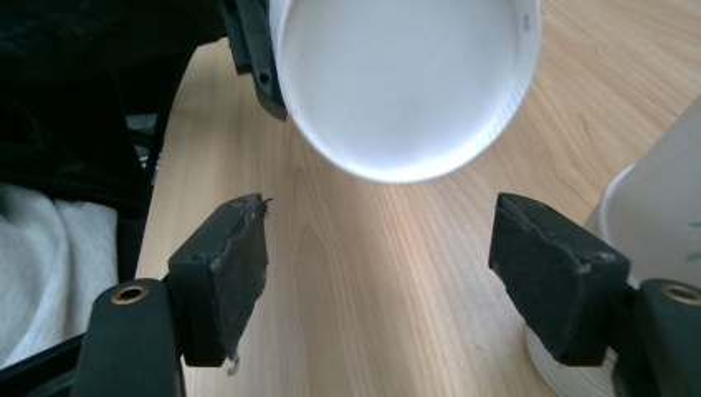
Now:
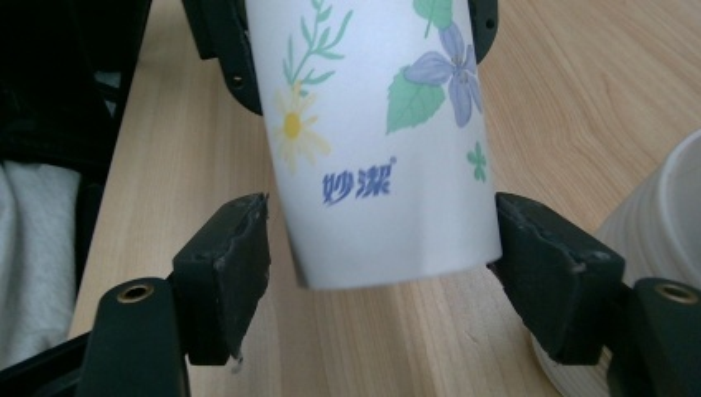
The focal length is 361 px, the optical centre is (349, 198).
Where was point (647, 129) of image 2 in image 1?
[621, 162]
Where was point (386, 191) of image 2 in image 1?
moved
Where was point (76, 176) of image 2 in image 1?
[114, 212]
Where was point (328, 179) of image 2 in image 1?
moved
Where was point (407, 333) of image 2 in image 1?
[419, 342]
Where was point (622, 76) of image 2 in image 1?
[598, 116]
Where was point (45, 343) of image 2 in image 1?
hidden
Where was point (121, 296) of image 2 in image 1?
on the gripper
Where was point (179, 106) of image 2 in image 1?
[209, 149]
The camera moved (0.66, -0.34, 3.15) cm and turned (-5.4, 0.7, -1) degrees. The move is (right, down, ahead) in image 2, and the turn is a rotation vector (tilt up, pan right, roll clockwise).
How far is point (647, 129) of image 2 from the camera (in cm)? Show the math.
In image 1: (621, 162)
Lens distortion: small
Without the rotation = (621, 162) rotated by (5.4, -0.7, 1) degrees = (619, 132)
Shift in x = 619 - 647 = -28 px
Pixels from centre = 619 - 349 = 270 px
Depth = (focal length × move right - pixels from centre × move ahead) / shift = (361 × 0.66 - 270 × 3.15) / (-28) = (238.26 - 850.5) / (-28) = -612.24 / (-28) = 21.9 cm
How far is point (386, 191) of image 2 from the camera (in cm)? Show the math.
In image 1: it moved, so can't triangulate
Estimated depth ≈ 7.5 cm
